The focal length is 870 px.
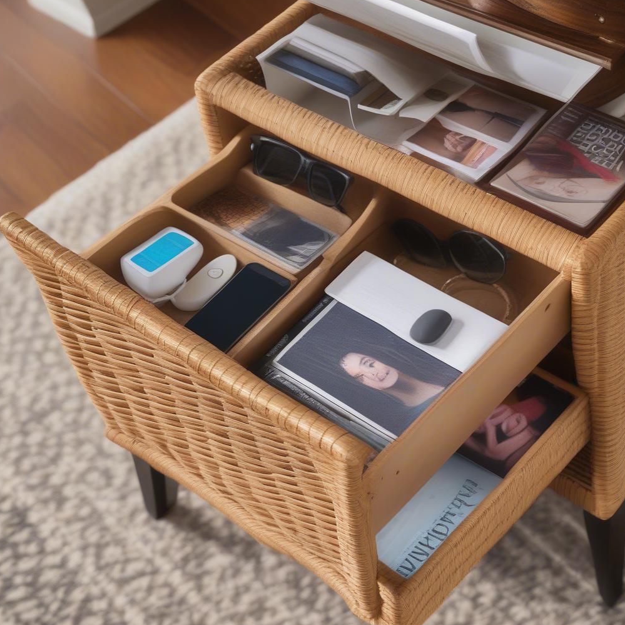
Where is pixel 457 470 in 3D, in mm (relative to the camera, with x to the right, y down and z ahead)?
(168, 183, 1007)

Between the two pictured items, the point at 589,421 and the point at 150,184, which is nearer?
the point at 589,421

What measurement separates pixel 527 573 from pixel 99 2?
5.73 feet

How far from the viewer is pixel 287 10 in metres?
1.16

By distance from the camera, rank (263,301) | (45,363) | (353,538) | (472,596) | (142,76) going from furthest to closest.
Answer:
1. (142,76)
2. (45,363)
3. (472,596)
4. (263,301)
5. (353,538)

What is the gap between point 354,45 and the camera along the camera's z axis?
106cm

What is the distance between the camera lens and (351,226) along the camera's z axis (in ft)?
3.29

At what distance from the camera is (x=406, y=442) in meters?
0.77

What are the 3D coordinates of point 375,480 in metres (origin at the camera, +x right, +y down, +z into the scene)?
(0.05, 0.15, 0.76)

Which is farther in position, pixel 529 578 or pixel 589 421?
pixel 529 578

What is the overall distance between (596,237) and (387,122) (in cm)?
33

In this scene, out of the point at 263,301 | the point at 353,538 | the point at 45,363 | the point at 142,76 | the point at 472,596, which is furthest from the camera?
the point at 142,76

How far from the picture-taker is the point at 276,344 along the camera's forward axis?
0.95 m

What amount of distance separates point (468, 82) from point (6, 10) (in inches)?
69.1

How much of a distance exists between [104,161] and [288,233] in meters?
1.02

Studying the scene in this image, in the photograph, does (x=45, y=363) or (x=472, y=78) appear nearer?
(x=472, y=78)

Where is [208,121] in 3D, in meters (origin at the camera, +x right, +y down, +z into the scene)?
(-0.13, -0.24, 1.10)

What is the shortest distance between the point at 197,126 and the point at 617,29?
1.27m

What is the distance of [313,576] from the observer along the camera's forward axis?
1335mm

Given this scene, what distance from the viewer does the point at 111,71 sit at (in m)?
2.19

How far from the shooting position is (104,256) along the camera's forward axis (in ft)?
3.27

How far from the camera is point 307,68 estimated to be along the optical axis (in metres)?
1.05

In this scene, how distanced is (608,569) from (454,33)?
770 mm
